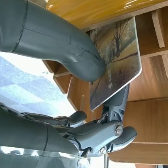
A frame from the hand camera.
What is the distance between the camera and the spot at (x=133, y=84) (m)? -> 0.193 meters
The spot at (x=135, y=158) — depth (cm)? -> 19.6 centimeters
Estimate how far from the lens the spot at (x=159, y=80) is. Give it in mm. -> 178 millimeters
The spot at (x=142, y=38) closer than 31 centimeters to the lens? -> yes
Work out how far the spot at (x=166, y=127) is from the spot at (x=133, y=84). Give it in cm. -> 5.6 centimeters
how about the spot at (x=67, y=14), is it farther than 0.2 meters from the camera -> no
